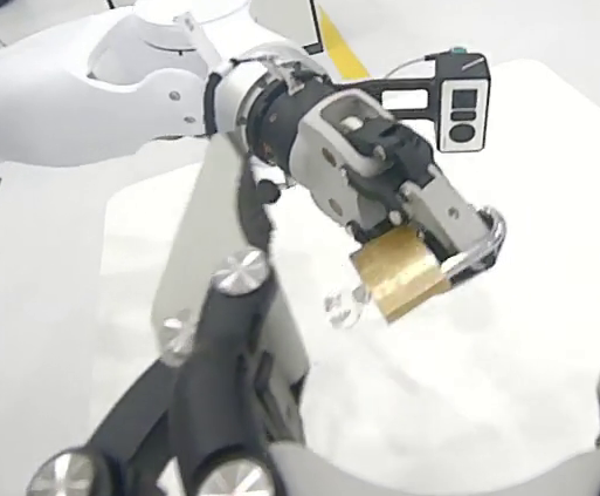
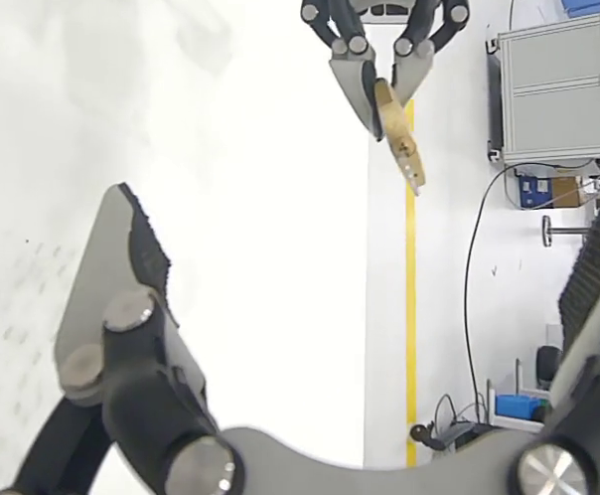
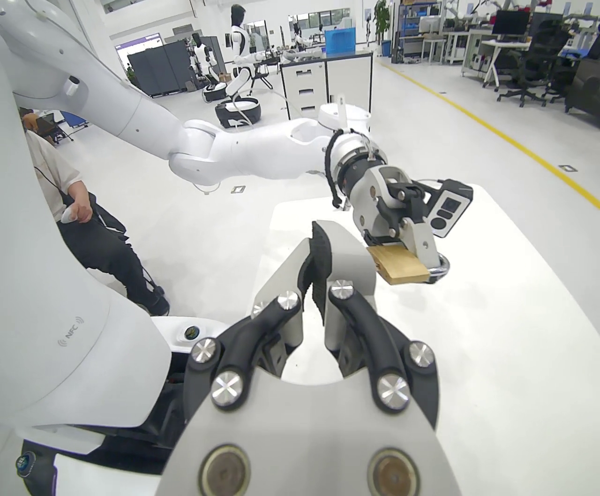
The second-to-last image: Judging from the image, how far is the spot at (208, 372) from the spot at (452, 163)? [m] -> 2.393 m.
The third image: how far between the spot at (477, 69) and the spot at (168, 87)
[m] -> 6.875 m.
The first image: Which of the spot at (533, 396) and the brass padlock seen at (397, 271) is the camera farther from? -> The spot at (533, 396).
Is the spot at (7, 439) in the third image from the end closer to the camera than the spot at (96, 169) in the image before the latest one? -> No.
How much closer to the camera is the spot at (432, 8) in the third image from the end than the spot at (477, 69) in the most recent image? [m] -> 1.580 m.
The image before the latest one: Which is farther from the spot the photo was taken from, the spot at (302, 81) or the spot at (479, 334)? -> The spot at (479, 334).
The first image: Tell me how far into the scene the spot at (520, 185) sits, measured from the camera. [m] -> 0.574 m.
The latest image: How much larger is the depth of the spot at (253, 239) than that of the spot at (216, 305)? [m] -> 0.364 m.
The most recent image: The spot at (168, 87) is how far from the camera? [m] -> 5.108 m.
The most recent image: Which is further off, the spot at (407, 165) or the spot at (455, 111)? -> The spot at (455, 111).
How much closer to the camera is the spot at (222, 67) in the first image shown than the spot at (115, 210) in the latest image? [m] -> 2.034 m.
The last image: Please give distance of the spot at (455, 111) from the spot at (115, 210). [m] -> 4.546 m.
